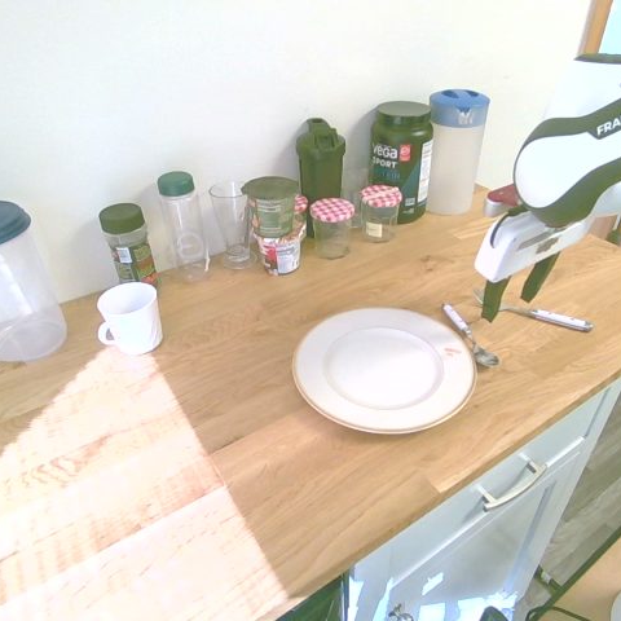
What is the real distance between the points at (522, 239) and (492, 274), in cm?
5.5
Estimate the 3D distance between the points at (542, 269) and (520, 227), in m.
0.15
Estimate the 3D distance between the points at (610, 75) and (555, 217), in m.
0.16
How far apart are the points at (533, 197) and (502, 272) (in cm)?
16.4
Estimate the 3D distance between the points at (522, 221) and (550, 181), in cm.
15.0
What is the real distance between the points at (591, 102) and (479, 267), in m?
0.21
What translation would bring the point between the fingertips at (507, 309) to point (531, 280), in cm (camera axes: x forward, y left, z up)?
-0.4, -3.3, 4.4
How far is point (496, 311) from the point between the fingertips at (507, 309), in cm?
5.7
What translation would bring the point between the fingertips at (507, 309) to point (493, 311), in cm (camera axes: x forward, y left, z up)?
-4.7, 3.6, -0.2
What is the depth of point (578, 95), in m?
0.52
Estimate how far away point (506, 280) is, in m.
0.67
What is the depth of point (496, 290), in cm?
68.0
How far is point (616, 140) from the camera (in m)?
0.41
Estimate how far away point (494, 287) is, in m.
0.68
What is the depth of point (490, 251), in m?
0.61
